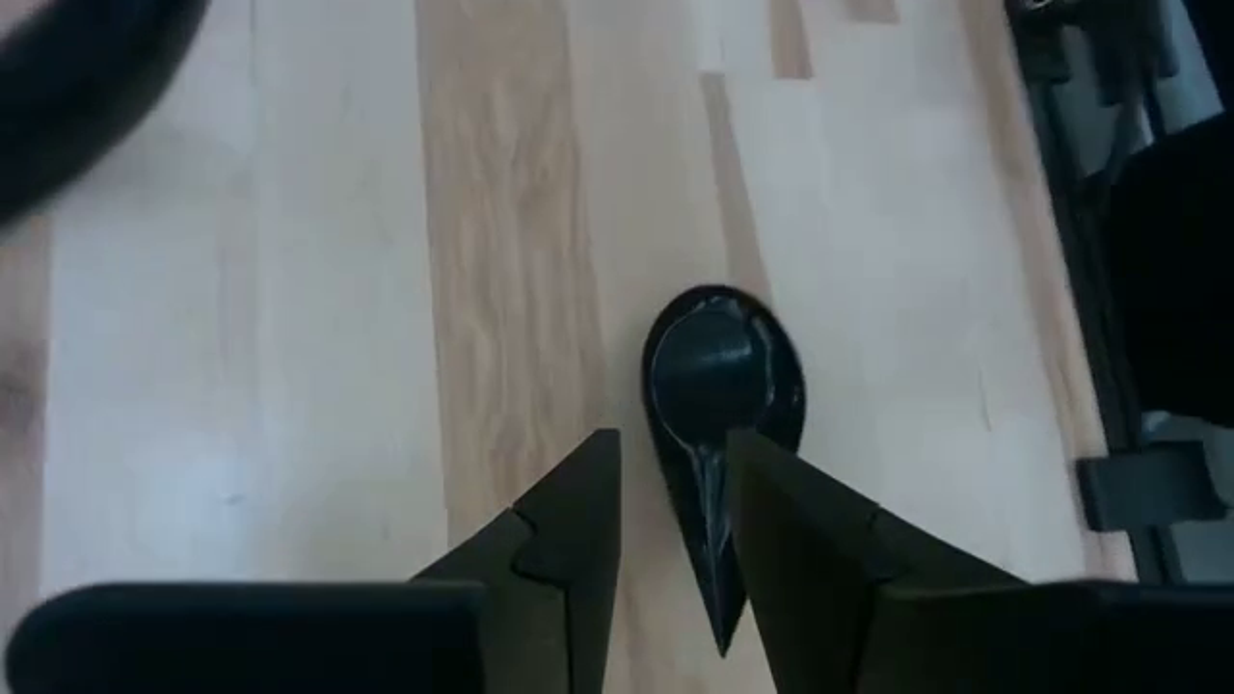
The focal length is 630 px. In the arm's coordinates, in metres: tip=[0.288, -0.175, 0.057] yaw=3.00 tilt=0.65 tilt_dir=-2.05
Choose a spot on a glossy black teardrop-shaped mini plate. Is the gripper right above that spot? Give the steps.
Glossy black teardrop-shaped mini plate: at (722, 367)
Where the gripper would land: (599, 483)
Offset right in the picture ≈ 0.034 m
Offset up in the picture ≈ 0.032 m
Picture right, in the arm's axes = (cos(yaw), sin(yaw)) = (cos(3.00), sin(3.00)) = (-0.990, 0.141)
Picture up, in the arm's axes = (-sin(yaw), cos(yaw)) = (-0.141, -0.990)
Move = offset right · picture right + offset up · picture up = 0.034 · (-0.990, 0.141) + 0.032 · (-0.141, -0.990) = (-0.038, -0.027) m
Goal = tip + move = (0.288, -0.175) + (-0.038, -0.027) = (0.250, -0.202) m
Distance to move = √((-0.038)² + (-0.027)²) = 0.047 m
Lined up (within 0.02 m)? 0.047 ≥ 0.02, so no
